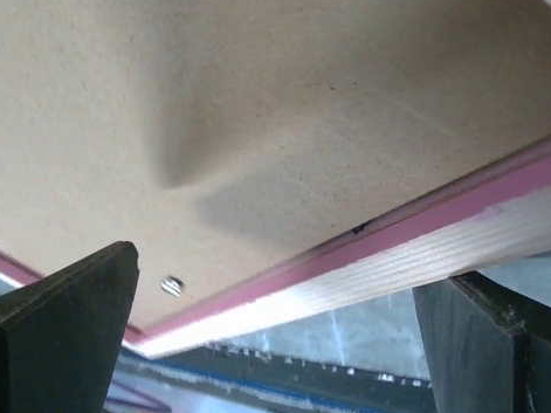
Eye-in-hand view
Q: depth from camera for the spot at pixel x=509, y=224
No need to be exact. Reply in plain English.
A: From the lens, the spot at pixel x=509, y=224 is about 10 cm away.
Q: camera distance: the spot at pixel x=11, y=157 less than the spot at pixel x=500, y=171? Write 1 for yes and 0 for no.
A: 0
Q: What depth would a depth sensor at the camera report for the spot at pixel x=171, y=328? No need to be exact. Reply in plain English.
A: The depth of the spot at pixel x=171, y=328 is 26 cm.
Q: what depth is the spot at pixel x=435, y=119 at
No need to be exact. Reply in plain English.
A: The spot at pixel x=435, y=119 lies at roughly 10 cm from the camera.
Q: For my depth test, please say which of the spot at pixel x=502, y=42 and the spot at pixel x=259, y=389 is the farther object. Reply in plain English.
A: In terms of distance to the camera, between the spot at pixel x=502, y=42 and the spot at pixel x=259, y=389 the larger belongs to the spot at pixel x=259, y=389.
